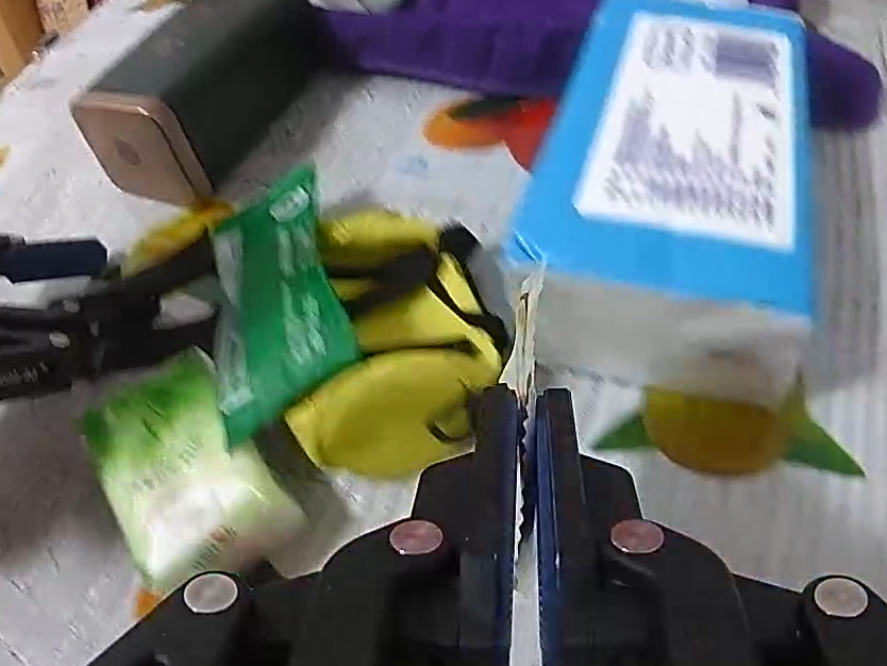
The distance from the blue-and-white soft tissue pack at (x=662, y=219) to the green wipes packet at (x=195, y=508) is 0.16m.
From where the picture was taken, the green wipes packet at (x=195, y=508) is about 0.16m away.
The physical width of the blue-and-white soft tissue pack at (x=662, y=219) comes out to 0.09m.
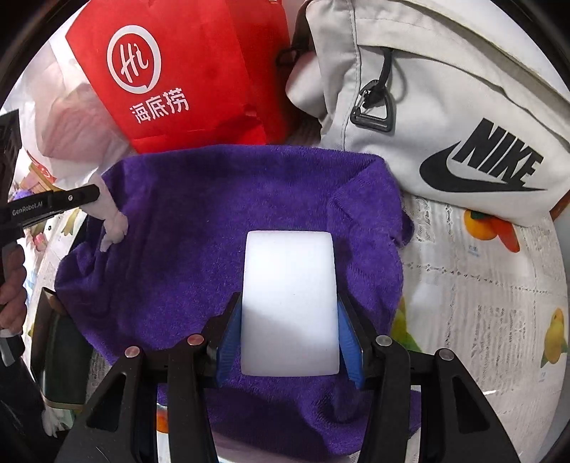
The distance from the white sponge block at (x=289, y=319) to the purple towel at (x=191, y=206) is 0.15m.
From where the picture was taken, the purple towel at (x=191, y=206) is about 0.20m away.
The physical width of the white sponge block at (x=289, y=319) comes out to 0.05m.
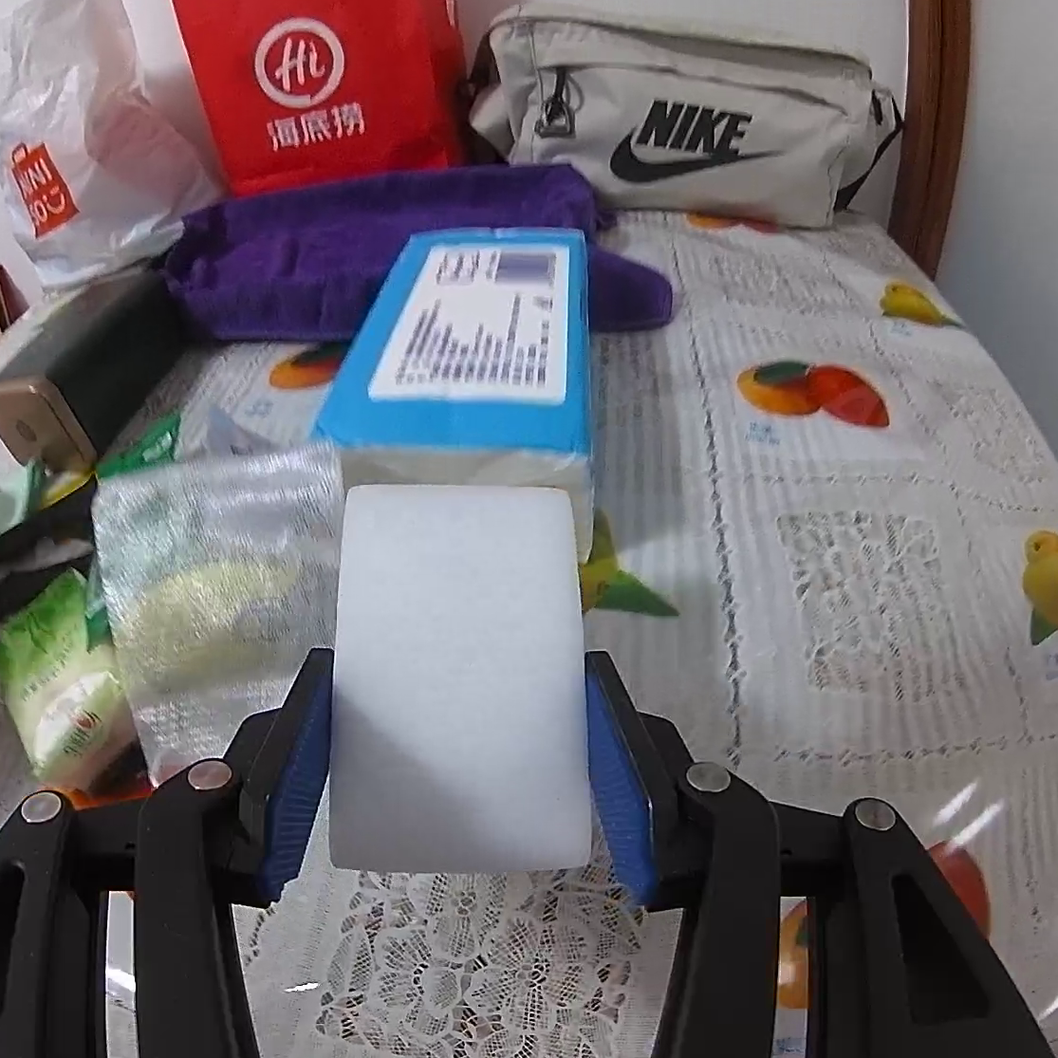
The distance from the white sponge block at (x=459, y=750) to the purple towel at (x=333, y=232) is 0.45m.
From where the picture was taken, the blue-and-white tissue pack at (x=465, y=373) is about 0.19m away.
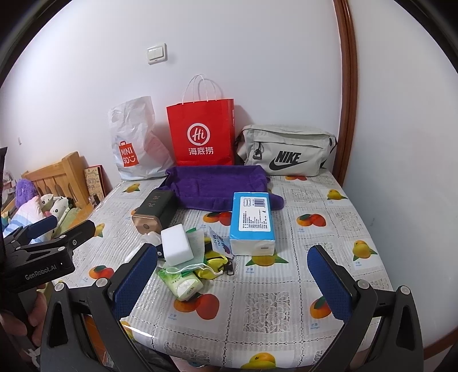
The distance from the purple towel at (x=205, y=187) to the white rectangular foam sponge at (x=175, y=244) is 0.30m.
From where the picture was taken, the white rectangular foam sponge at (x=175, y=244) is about 0.30m away.
